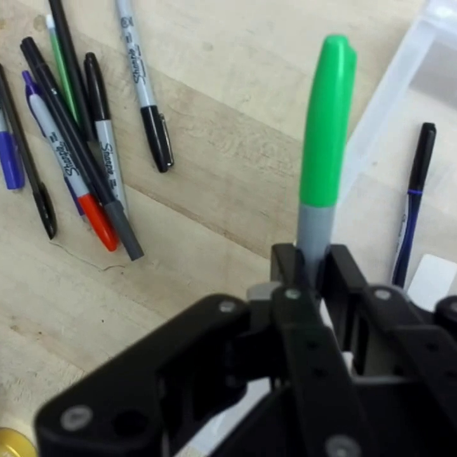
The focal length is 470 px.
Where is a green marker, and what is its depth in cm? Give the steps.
Location: (334, 81)
Edge pixels: (303, 157), (342, 162)
Apparent size = √((342 − 303)² + (162 − 157)²) = 39 px
Physical size ≈ 1.2 cm
Depth = focal length × physical size ÷ apparent size = 470 × 1.2 ÷ 39 = 14.5 cm
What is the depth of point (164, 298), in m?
0.399
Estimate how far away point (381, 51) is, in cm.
31.0
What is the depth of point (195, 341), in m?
0.105
